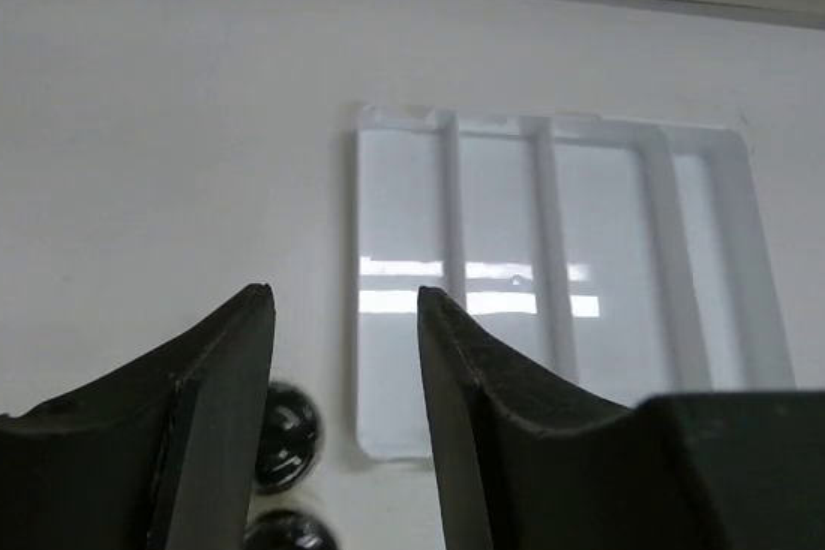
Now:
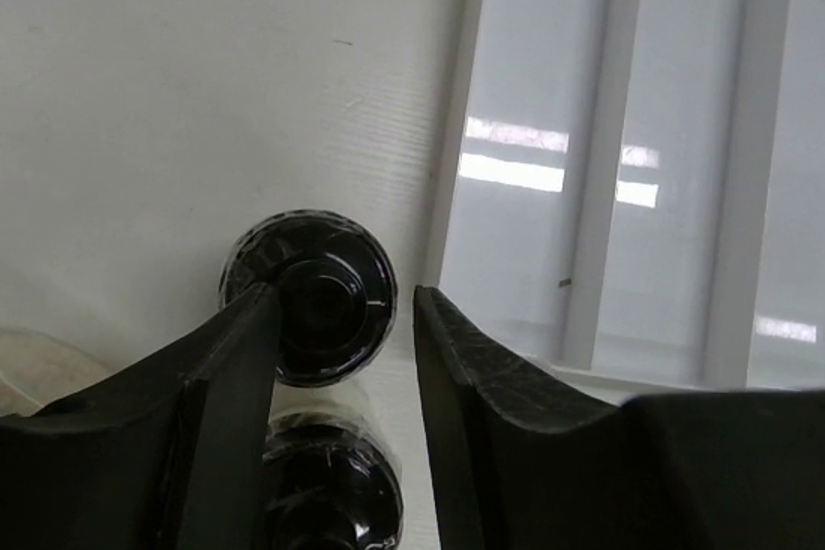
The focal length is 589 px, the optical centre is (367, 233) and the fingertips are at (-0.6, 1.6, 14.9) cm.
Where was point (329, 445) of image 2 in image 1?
[288, 524]
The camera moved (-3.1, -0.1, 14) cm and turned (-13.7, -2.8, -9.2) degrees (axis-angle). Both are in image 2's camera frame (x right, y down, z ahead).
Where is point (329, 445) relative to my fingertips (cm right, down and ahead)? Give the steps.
In image 1: (288, 524)
Lens distortion: small
With the camera's turn undone = (288, 524) rotated by (13.7, 2.8, 9.2) degrees = (291, 352)
Parallax in y = 352 - 445 = -93 px
Pixels from centre = 352 - 233 = 119 px
Depth = (focal length · move down - pixels from centre · move ahead) / parallax = (589 · (-0.1) - 119 · 14) / (-93) = (-58.9 - 1666) / (-93) = -1724.9 / (-93) = 18.5 cm
Right of the camera = (x - centre x) · depth / focal length = (329 - 367) · 18.5 / 589 = -1.2 cm
Down from the camera = (y - centre y) · depth / focal length = (445 - 233) · 18.5 / 589 = 6.7 cm
From the fingertips = (right, down, depth) - fingertips = (-1.2, 6.7, 18.5) - (-0.6, 1.6, 14.9) = (-0.6, 5.1, 3.6) cm
Between the fingers? no
